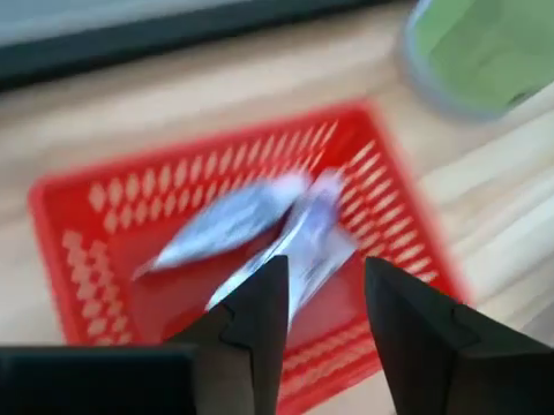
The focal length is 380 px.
At what distance from the camera does the red basket at (74, 247) appear?
A: 29.5 cm
B: 10.6 cm
C: 21.0 cm
D: 14.9 cm
-> D: 14.9 cm
At what distance from the camera does the spot at (14, 364) appear?
A: 3.6 cm
B: 2.4 cm
C: 7.7 cm
D: 5.3 cm
-> A: 3.6 cm
At what distance from the camera does the spot at (476, 91) appear?
A: 24.4 cm
B: 11.1 cm
-> A: 24.4 cm
At what distance from the camera does the spot at (257, 342) appear?
A: 6.4 cm
B: 3.4 cm
-> A: 6.4 cm
At what distance from the camera does the spot at (364, 70) appear?
A: 16.1 cm
B: 25.9 cm
C: 10.0 cm
-> B: 25.9 cm
At what distance from the camera does the spot at (227, 303) appear?
A: 5.0 cm
B: 7.6 cm
C: 3.3 cm
D: 11.5 cm
-> B: 7.6 cm
Estimate the distance between the camera and the spot at (95, 146).
A: 20.3 cm
B: 12.0 cm
-> A: 20.3 cm
